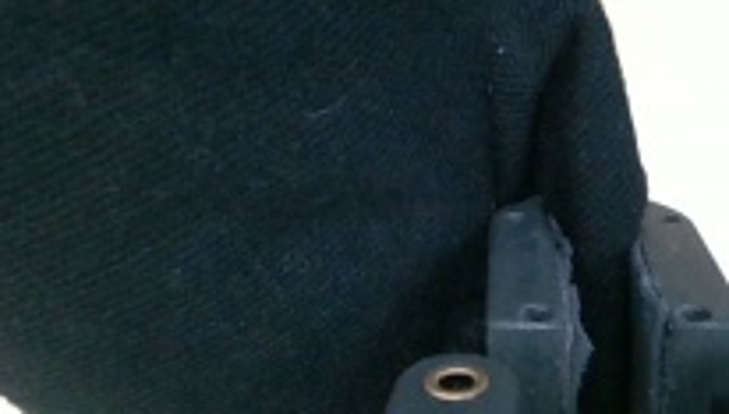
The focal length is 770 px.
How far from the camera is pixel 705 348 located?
6.9cm

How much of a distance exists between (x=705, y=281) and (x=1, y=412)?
0.097 metres

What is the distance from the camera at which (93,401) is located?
0.100 m

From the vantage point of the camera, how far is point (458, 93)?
90mm

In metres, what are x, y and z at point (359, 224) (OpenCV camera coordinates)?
(0.000, 0.002, 0.102)

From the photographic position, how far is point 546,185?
0.305ft

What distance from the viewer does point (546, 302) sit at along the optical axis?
0.076 m

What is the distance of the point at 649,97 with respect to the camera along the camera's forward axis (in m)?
0.127

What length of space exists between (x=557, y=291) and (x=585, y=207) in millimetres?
15

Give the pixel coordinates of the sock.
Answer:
(164,97)

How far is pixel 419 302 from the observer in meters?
0.094

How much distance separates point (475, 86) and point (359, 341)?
1.31 inches

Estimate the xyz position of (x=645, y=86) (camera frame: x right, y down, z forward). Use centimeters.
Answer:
(4.9, -2.1, 12.7)

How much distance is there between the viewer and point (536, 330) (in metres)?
0.072
